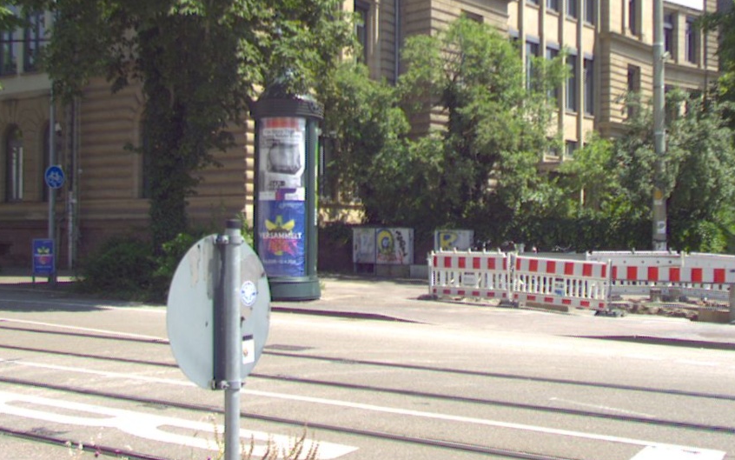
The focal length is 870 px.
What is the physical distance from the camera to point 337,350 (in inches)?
450

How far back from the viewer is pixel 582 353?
11774mm

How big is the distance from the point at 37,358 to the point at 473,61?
19.6 m

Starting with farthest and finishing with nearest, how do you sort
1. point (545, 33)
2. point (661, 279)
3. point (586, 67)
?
point (586, 67) > point (545, 33) > point (661, 279)

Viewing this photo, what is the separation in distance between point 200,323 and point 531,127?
13.9m

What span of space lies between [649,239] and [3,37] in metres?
25.3

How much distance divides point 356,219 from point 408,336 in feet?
60.2

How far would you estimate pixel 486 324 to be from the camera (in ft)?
52.0

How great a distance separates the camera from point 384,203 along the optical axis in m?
28.0

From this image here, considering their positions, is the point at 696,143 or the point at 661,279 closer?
the point at 661,279

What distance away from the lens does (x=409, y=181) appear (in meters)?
27.4

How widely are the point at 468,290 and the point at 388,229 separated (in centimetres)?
675

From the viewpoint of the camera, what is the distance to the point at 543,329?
1516cm

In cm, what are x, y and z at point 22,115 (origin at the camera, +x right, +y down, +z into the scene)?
(-1310, -424, 3242)

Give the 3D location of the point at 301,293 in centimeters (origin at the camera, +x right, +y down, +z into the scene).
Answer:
(-143, 135, 1899)

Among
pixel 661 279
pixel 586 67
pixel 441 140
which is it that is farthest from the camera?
pixel 586 67

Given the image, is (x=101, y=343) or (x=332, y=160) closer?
(x=101, y=343)

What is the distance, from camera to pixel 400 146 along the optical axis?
28.0 metres

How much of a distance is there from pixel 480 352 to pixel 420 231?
15295 mm

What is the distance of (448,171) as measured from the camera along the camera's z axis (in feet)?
82.5

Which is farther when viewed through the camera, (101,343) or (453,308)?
(453,308)

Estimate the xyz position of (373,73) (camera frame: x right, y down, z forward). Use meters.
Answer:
(0.20, -5.91, 33.47)

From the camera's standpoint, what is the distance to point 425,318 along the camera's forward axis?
16.6 metres
